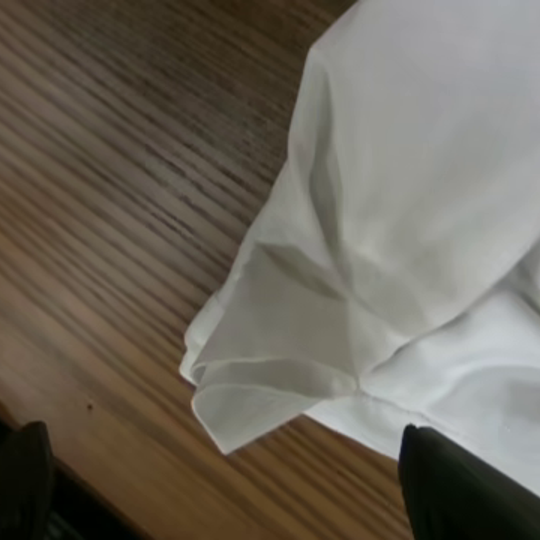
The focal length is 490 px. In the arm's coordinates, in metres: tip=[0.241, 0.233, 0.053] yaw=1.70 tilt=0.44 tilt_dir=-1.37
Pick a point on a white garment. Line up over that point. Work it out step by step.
White garment: pixel (476, 102)
Where the gripper would land: (323, 307)
Error right in the picture ≈ 0.029 m
Error up in the picture ≈ 0.059 m
Picture right, in the arm's axes = (cos(yaw), sin(yaw)) = (cos(1.70), sin(1.70)) = (-0.129, 0.992)
Picture up, in the arm's axes = (-sin(yaw), cos(yaw)) = (-0.992, -0.129)
Move = error right * picture right + error up * picture up = 0.029 * (-0.129, 0.992) + 0.059 * (-0.992, -0.129) = (-0.062, 0.021) m
Goal = tip + move = (0.241, 0.233) + (-0.062, 0.021) = (0.179, 0.254) m
Length of the move = sqrt((-0.062)^2 + 0.021^2) = 0.065 m
Already lined up (within 0.02 m)? 0.065 >= 0.02, so no
